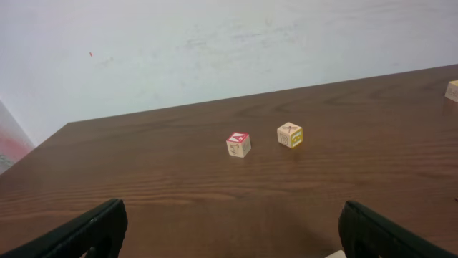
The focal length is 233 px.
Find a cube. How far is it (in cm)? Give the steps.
Pixel: (238, 144)
Opposite edges: (238, 132), (238, 157)
Size in the image = 157 - 132 = 25 px
Physical size ≈ 4.1 cm
Distance = focal length · physical size / size in the image = 233 · 4.1 / 25 = 38.2 cm
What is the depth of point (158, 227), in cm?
30.1
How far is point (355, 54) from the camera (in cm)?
56.8
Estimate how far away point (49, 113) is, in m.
0.701
